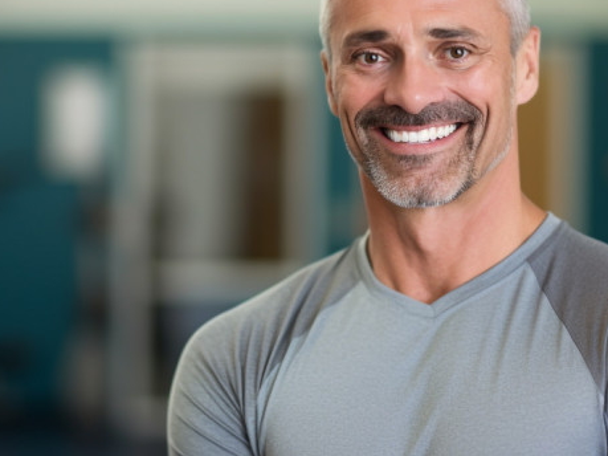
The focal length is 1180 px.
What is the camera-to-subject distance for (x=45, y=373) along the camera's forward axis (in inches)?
250

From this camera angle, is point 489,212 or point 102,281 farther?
point 102,281

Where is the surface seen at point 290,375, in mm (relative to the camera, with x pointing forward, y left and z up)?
(1299, 14, -162)

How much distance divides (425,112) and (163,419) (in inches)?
204

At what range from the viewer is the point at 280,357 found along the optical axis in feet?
4.34

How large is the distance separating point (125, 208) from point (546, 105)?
228 centimetres

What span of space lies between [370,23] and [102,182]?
516 centimetres

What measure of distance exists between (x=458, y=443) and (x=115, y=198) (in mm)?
5222

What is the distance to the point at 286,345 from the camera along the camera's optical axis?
133 cm

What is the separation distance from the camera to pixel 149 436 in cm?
597

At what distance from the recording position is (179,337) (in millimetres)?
6256

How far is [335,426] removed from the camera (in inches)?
49.4

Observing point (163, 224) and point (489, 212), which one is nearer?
point (489, 212)

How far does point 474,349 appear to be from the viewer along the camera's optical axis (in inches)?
49.2

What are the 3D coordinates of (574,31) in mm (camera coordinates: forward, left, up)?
(6112, -1398, 1017)

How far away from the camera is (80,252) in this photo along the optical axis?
633cm

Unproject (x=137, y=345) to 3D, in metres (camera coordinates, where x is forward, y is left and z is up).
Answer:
(6.27, 0.88, -0.62)

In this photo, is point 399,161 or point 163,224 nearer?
point 399,161

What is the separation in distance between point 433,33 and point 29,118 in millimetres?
5339

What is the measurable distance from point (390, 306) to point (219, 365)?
8.1 inches

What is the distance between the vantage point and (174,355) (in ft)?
20.5
